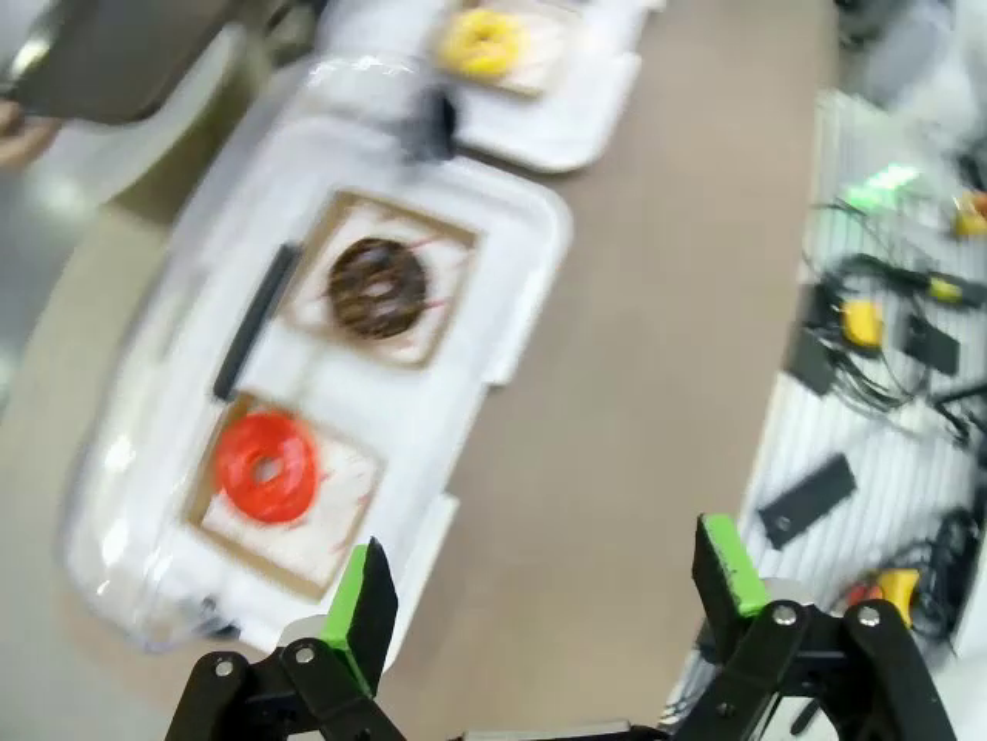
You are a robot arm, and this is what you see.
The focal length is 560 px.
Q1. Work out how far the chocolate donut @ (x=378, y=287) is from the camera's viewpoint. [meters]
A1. 0.459 m.

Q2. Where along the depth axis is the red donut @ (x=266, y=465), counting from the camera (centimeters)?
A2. 42.9 cm.

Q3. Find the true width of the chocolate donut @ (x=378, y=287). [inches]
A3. 3.3 in.

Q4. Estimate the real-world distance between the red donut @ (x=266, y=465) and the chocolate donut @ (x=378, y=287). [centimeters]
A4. 17.4 cm.

